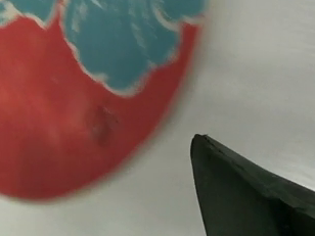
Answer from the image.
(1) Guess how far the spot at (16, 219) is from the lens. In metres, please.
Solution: Around 0.288 metres.
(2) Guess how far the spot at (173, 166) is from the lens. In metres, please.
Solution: Around 0.234 metres.
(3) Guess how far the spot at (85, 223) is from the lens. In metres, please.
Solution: Around 0.265 metres.
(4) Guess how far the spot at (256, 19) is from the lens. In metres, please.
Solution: Around 0.203 metres.
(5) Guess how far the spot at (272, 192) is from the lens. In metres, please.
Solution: Around 0.096 metres.
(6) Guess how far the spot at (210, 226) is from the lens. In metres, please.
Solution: Around 0.133 metres.
